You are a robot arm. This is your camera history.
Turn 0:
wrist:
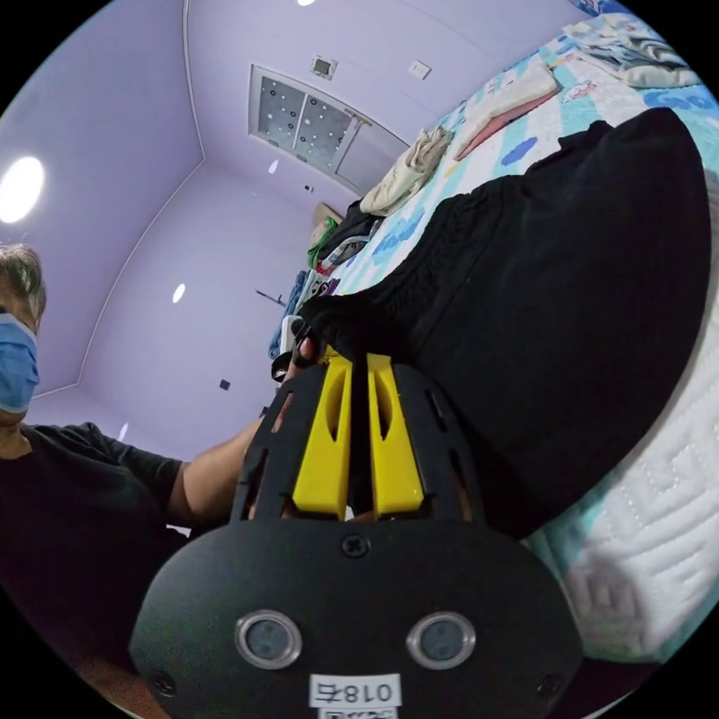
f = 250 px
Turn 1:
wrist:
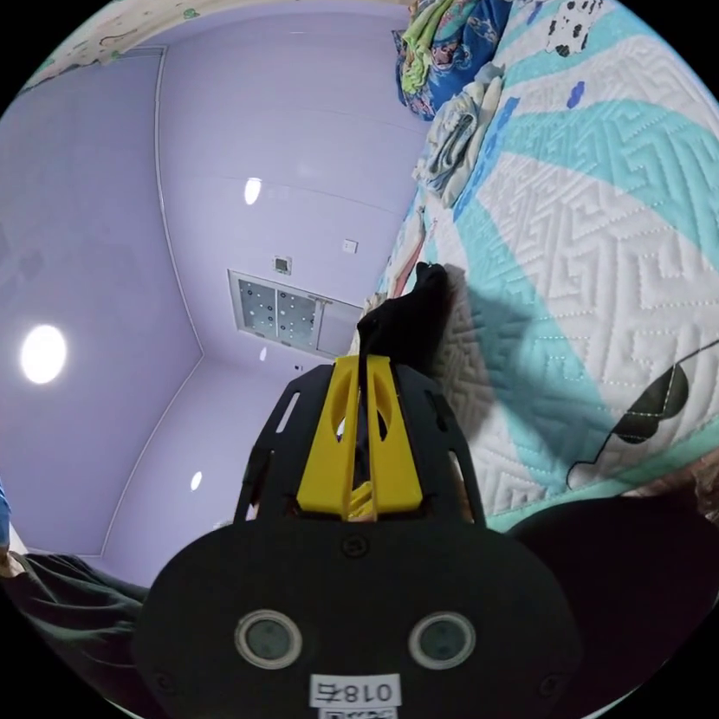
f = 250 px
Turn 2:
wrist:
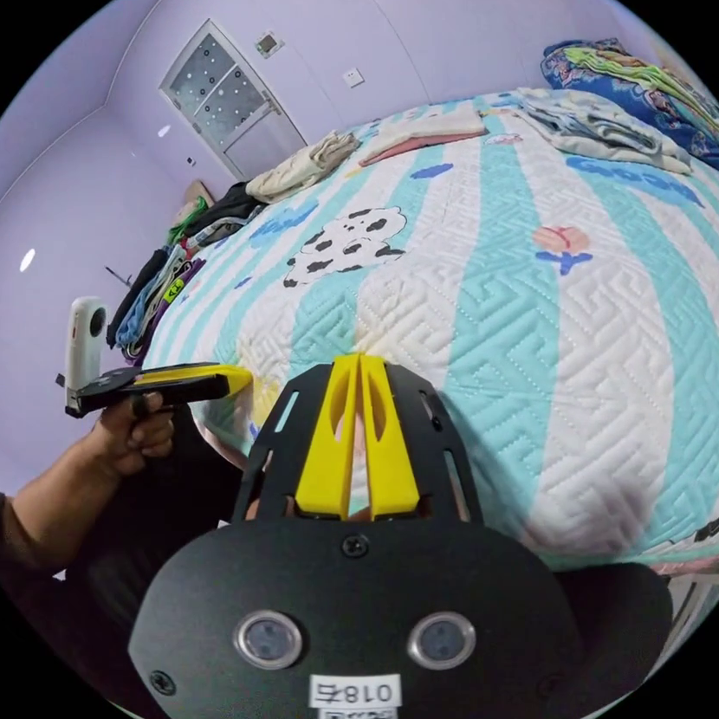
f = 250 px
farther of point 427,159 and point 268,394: Point 427,159
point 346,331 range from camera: 0.20 m
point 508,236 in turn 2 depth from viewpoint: 0.18 m
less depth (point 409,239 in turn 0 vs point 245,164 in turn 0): Point 409,239 in turn 0
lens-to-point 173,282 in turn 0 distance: 2.45 m
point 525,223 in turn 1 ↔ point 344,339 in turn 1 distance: 2.49 m
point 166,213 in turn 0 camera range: 2.26 m
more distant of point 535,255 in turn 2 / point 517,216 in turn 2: Point 517,216 in turn 2
